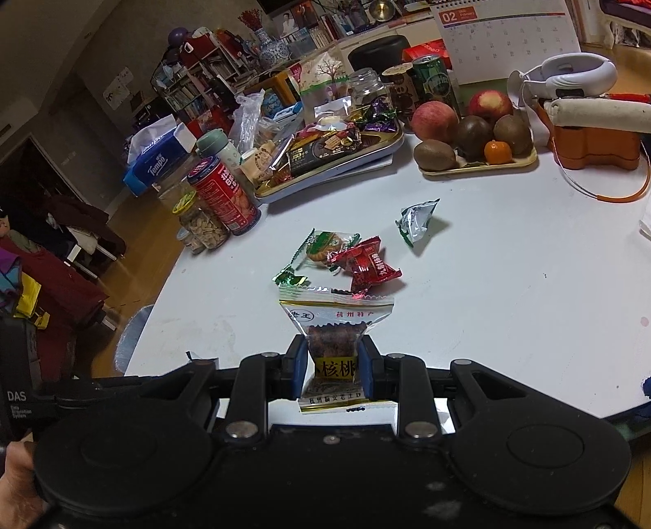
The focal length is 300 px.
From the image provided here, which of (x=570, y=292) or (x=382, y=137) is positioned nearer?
(x=570, y=292)

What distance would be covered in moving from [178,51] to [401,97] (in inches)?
114.22

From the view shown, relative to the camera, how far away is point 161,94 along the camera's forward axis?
8.492 feet

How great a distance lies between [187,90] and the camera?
2575 millimetres

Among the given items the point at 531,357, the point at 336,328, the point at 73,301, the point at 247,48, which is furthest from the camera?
the point at 247,48

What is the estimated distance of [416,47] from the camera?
612 millimetres

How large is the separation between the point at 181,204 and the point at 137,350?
0.31 m

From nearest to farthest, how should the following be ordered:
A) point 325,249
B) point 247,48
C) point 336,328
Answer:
1. point 336,328
2. point 325,249
3. point 247,48

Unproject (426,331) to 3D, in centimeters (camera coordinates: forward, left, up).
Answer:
(28.8, -10.1, -6.7)

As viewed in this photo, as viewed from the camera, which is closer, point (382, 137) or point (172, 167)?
point (382, 137)

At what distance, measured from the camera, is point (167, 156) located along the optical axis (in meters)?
0.54

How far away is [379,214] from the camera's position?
439 mm

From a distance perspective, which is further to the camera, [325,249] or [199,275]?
[199,275]

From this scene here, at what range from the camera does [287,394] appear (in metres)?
0.10

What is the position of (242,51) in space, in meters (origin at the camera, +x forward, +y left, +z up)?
(2.272, 0.791, 1.982)

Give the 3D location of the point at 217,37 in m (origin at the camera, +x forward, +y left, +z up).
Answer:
(2.143, 1.029, 2.122)

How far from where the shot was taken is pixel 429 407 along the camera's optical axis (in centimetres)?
6.3

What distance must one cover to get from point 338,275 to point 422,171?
8.14 inches

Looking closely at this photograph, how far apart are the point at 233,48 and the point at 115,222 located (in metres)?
2.50

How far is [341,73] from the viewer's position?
2.102ft

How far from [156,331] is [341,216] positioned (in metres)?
0.42

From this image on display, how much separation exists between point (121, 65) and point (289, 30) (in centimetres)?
222.3

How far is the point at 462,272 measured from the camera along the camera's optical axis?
31.0 cm
